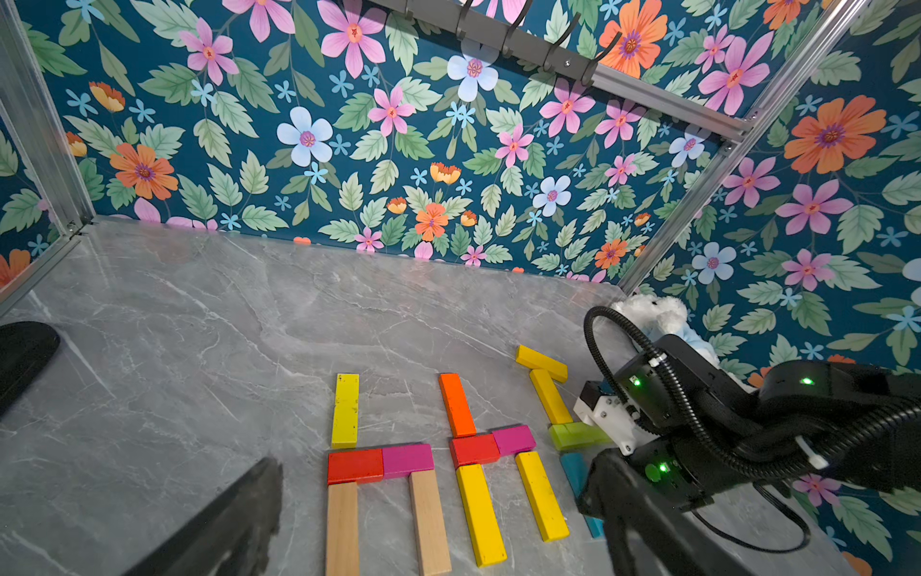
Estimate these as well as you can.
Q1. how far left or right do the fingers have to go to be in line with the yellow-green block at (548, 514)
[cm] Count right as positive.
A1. +12.3

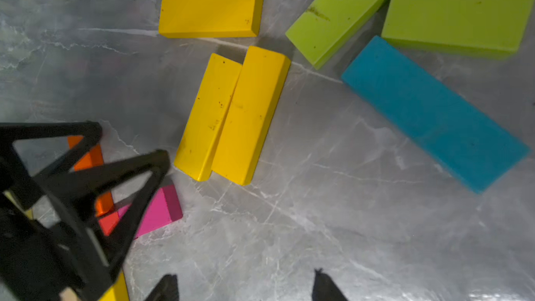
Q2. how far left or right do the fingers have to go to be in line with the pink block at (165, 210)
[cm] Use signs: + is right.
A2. -5.9

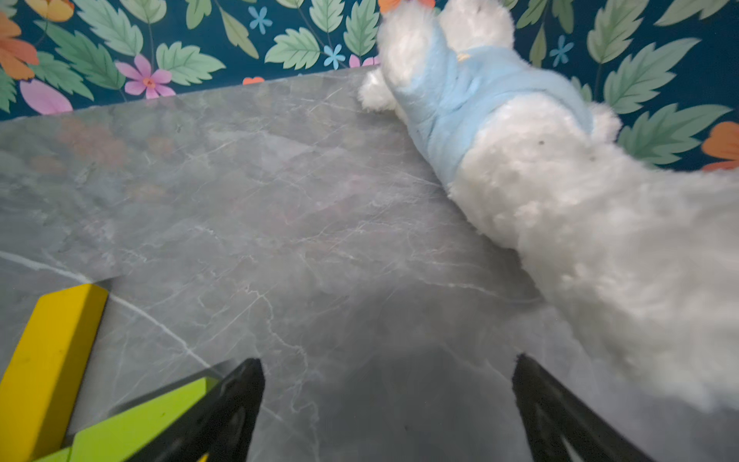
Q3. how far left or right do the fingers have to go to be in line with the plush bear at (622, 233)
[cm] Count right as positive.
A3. +8.8

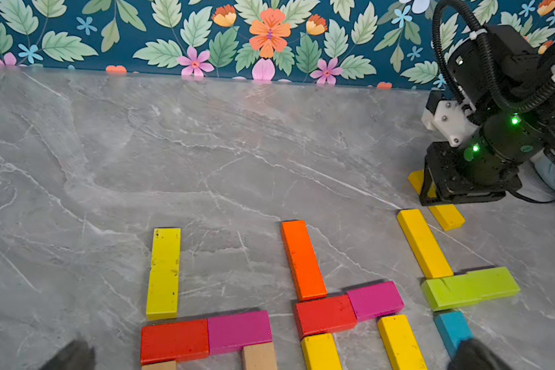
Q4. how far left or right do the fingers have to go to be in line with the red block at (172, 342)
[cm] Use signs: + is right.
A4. -9.9

